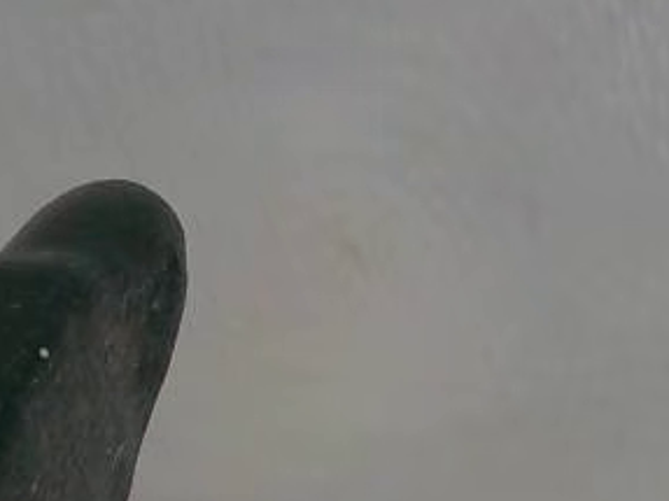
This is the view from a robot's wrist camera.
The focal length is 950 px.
The spot at pixel [50, 1] has a depth from the camera of 20 centimeters.
Straight-line distance, the spot at pixel [168, 164] to the spot at pixel [50, 1]: 5 centimeters.
Relative to the camera, the spot at pixel [168, 164] sits at a depth of 23 centimeters.
Ranking the spot at pixel [621, 392] and the spot at pixel [157, 308] by depth, the farther comes out as the spot at pixel [621, 392].
The straight-line distance between the spot at pixel [621, 392] and the spot at pixel [628, 262] is 5 centimeters.
Relative to the camera, the spot at pixel [462, 371] sits at a depth of 28 centimeters.
